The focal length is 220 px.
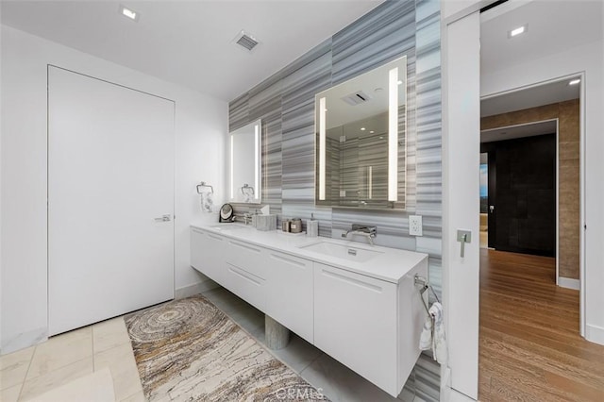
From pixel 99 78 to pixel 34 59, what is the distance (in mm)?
415

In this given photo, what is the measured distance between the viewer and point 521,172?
4609 mm

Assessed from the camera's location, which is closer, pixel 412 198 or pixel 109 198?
pixel 412 198

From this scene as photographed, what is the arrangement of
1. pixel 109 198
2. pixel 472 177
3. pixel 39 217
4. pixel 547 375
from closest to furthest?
1. pixel 472 177
2. pixel 547 375
3. pixel 39 217
4. pixel 109 198

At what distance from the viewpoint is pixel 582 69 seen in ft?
6.59

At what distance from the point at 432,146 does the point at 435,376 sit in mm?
1412

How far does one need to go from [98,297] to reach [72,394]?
1.01 metres

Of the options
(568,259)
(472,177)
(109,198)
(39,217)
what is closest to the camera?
(472,177)

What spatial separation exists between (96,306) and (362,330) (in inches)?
103

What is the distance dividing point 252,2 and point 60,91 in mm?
1943

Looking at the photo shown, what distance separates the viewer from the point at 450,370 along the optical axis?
53.9 inches

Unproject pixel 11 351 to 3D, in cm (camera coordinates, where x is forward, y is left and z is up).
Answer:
(177, 234, -121)

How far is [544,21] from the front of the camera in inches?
72.3

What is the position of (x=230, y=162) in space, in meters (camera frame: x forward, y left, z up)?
(3.17, 1.03, 0.55)

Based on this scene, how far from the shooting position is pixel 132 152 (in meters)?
2.39

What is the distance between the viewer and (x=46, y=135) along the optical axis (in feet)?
6.35

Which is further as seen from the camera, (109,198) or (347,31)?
(109,198)

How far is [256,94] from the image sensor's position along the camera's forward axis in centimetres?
277

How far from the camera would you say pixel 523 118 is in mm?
3496

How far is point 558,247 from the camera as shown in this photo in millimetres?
3168

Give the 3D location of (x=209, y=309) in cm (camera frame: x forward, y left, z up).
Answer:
(246, 105, -122)

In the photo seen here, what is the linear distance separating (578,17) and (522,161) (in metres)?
3.72

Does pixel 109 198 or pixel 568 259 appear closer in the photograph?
pixel 109 198
